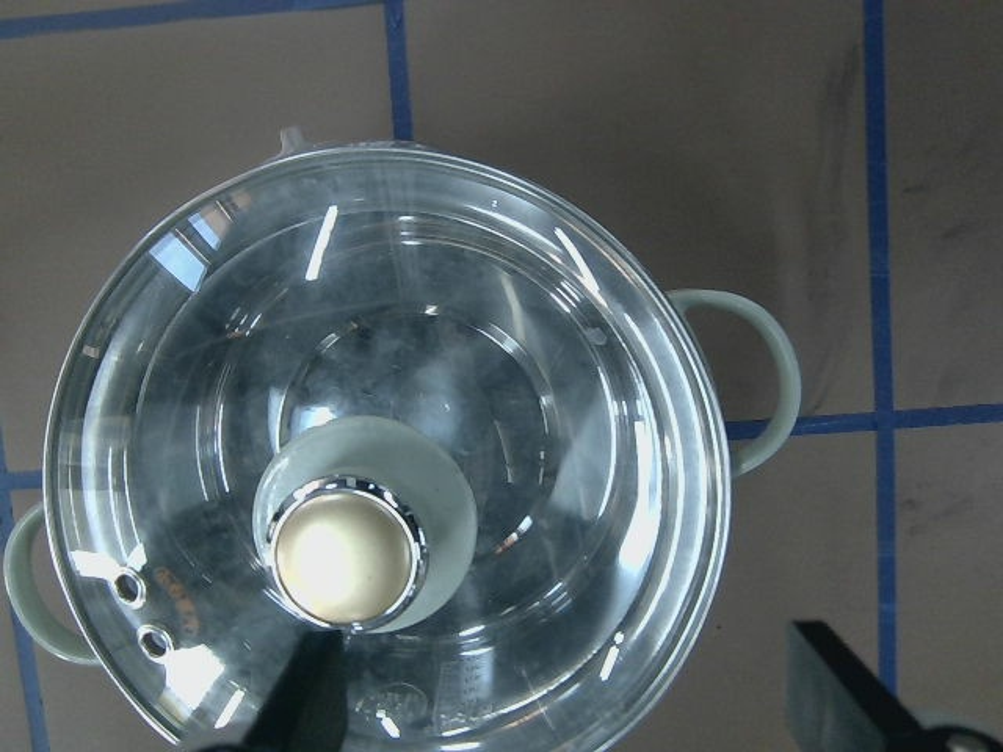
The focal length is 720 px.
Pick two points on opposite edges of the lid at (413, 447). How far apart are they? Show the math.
Real span ~ 24.1 cm
Opposite edges: (47, 444), (726, 450)
Span in the image = sqrt((726 - 47)**2 + (450 - 444)**2) = 679 px
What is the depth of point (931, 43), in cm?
36.5
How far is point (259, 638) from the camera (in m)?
0.291
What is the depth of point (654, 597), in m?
0.267
